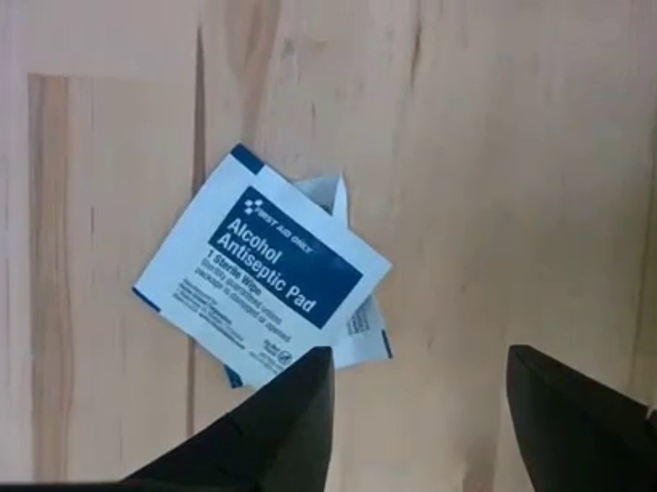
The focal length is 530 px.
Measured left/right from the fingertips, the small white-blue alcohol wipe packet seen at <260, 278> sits 42 millimeters to the left.
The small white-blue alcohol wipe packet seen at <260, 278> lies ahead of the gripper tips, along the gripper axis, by 32 millimeters.
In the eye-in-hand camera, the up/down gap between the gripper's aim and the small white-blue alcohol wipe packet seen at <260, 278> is 10 millimeters up.
